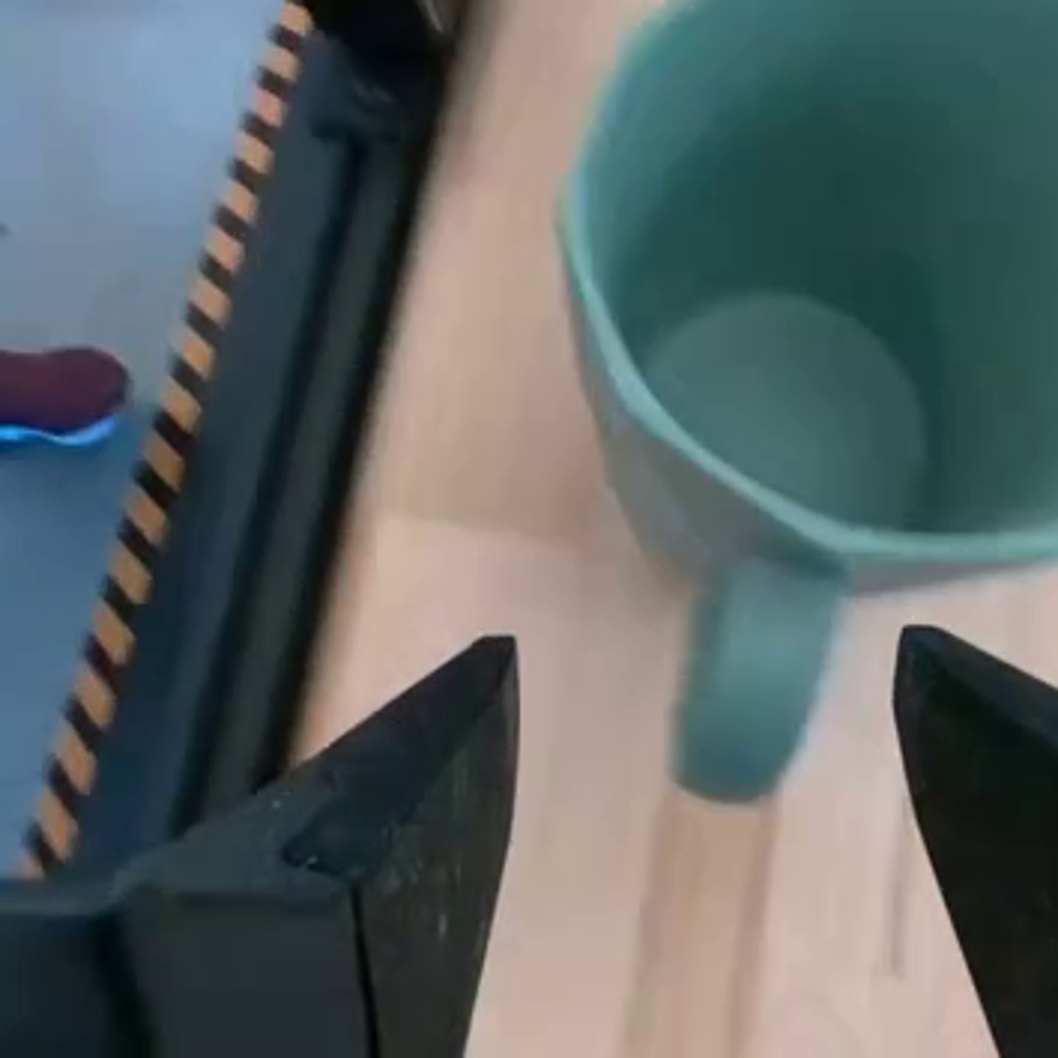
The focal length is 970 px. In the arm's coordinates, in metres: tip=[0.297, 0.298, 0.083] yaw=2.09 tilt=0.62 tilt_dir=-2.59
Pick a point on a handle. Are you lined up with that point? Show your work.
Handle: at (772, 605)
Spot straight below the gripper: (698, 692)
Offset right in the image ≈ 0.009 m
Offset up in the image ≈ 0.010 m
Image right, in the arm's axes = (cos(yaw), sin(yaw)) = (cos(2.09), sin(2.09)) = (-0.496, 0.868)
Image up, in the arm's axes = (-sin(yaw), cos(yaw)) = (-0.868, -0.496)
Move = offset right × image right + offset up × image up = 0.009 × (-0.496, 0.868) + 0.010 × (-0.868, -0.496) = (-0.013, 0.003) m
New position = tip + move = (0.297, 0.298) + (-0.013, 0.003) = (0.284, 0.301) m
Distance to move = √((-0.013)² + 0.003²) = 0.013 m
Lined up (within 0.02 m)? 0.013 < 0.02, so yes
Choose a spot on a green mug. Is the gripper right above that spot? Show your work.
Green mug: at (919, 231)
Spot straight below the gripper: (698, 692)
Offset right in the image ≈ 0.045 m
Offset up in the image ≈ 0.086 m
Image right, in the arm's axes = (cos(yaw), sin(yaw)) = (cos(2.09), sin(2.09)) = (-0.496, 0.868)
Image up, in the arm's axes = (-sin(yaw), cos(yaw)) = (-0.868, -0.496)
Move = offset right × image right + offset up × image up = 0.045 × (-0.496, 0.868) + 0.086 × (-0.868, -0.496) = (-0.097, -0.004) m
New position = tip + move = (0.297, 0.298) + (-0.097, -0.004) = (0.200, 0.294) m
Distance to move = √((-0.097)² + (-0.004)²) = 0.097 m
Lined up (within 0.02 m)? 0.097 ≥ 0.02, so no
